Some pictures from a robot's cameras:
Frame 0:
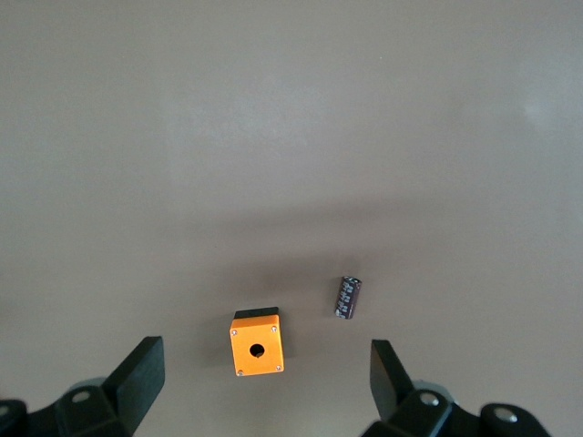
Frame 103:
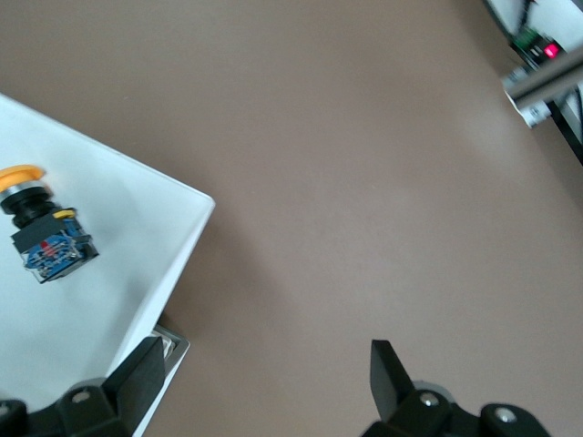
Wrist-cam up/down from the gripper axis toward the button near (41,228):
up
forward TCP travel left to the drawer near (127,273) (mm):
115
